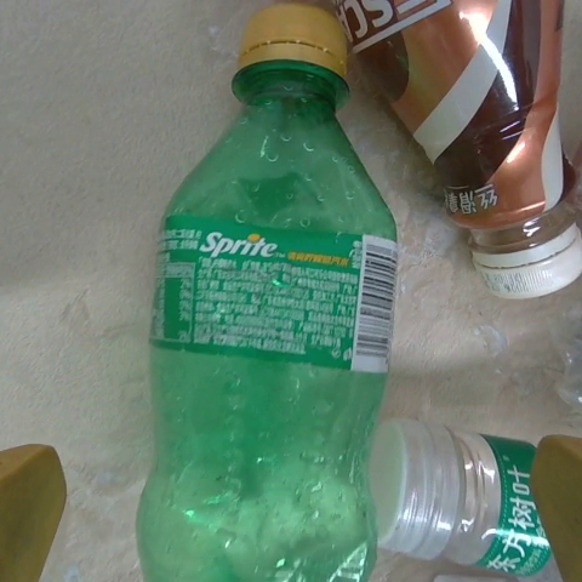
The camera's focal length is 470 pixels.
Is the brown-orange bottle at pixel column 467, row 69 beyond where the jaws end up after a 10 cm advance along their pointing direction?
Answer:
Nope.
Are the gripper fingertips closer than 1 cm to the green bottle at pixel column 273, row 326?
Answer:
Nope.
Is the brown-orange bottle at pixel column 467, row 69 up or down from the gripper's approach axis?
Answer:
You'd move up.
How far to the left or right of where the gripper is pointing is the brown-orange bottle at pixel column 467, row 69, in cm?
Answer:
Estimate: 4.3 cm right.
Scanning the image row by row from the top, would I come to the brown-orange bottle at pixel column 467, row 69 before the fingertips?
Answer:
Yep.
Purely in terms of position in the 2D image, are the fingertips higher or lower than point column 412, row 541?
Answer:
In the 2D image, the fingertips appear higher than point column 412, row 541.
